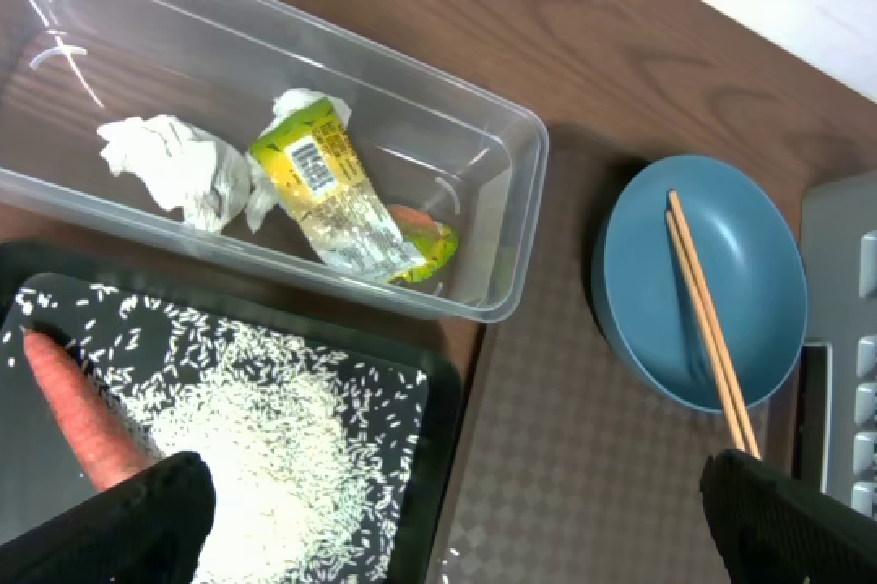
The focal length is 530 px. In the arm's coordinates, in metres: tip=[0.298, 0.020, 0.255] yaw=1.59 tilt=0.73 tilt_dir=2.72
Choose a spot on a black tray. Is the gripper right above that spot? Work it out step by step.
Black tray: pixel (5, 265)
Spot straight below the gripper: (306, 417)
Gap right in the image ≈ -0.169 m
Gap up in the image ≈ 0.084 m
Image right, in the arm's axes = (cos(yaw), sin(yaw)) = (cos(1.59), sin(1.59)) = (-0.019, 1.000)
Image up, in the arm's axes = (-sin(yaw), cos(yaw)) = (-1.000, -0.019)
Move = gap right × image right + gap up × image up = -0.169 × (-0.019, 1.000) + 0.084 × (-1.000, -0.019) = (-0.081, -0.171) m
Goal = tip + move = (0.298, 0.020) + (-0.081, -0.171) = (0.217, -0.151) m
Length of the move = √((-0.081)² + (-0.171)²) = 0.189 m
Lined up (within 0.02 m)? 0.189 ≥ 0.02, so no
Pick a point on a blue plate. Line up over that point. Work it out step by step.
Blue plate: pixel (738, 226)
Spot straight below the gripper: (306, 417)
Gap right in the image ≈ 0.351 m
Gap up in the image ≈ 0.160 m
Image right, in the arm's axes = (cos(yaw), sin(yaw)) = (cos(1.59), sin(1.59)) = (-0.019, 1.000)
Image up, in the arm's axes = (-sin(yaw), cos(yaw)) = (-1.000, -0.019)
Move = gap right × image right + gap up × image up = 0.351 × (-0.019, 1.000) + 0.160 × (-1.000, -0.019) = (-0.167, 0.348) m
Goal = tip + move = (0.298, 0.020) + (-0.167, 0.348) = (0.131, 0.368) m
Length of the move = √((-0.167)² + 0.348²) = 0.386 m
Lined up before moving (within 0.02 m)? 0.386 ≥ 0.02, so no
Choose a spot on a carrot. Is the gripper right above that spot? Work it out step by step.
Carrot: pixel (111, 456)
Spot straight below the gripper: (306, 417)
Gap right in the image ≈ -0.102 m
Gap up in the image ≈ -0.019 m
Image right, in the arm's axes = (cos(yaw), sin(yaw)) = (cos(1.59), sin(1.59)) = (-0.019, 1.000)
Image up, in the arm's axes = (-sin(yaw), cos(yaw)) = (-1.000, -0.019)
Move = gap right × image right + gap up × image up = -0.102 × (-0.019, 1.000) + (-0.019) × (-1.000, -0.019) = (0.021, -0.102) m
Goal = tip + move = (0.298, 0.020) + (0.021, -0.102) = (0.319, -0.082) m
Length of the move = √(0.021² + (-0.102)²) = 0.104 m
Lined up (within 0.02 m)? 0.104 ≥ 0.02, so no
